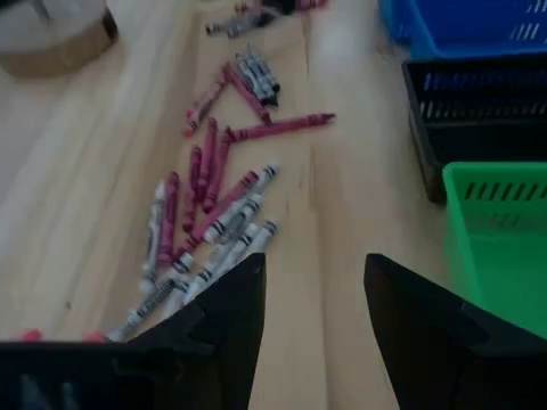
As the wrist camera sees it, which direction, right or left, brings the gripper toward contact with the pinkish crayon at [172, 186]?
Left

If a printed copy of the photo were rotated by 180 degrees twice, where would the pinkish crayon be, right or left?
Left

